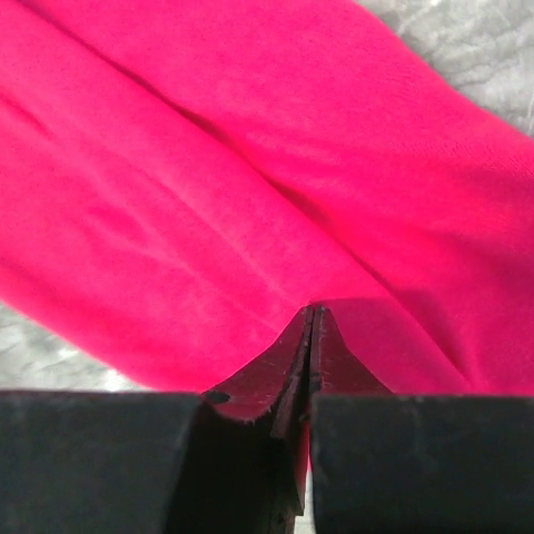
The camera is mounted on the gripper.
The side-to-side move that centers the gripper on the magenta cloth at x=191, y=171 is 4.3 centimeters to the left.
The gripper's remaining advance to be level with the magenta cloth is 4.0 centimeters.
